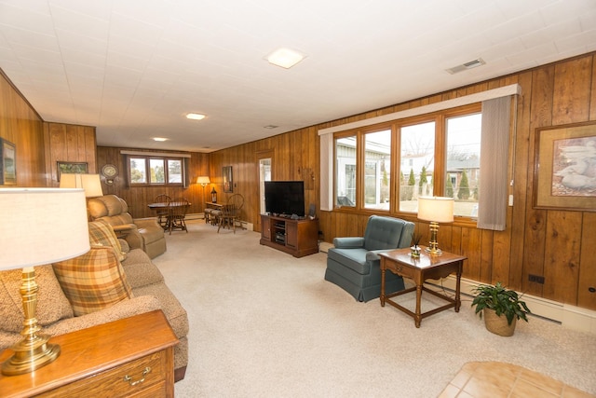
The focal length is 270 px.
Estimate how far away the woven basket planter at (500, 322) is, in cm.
236.5
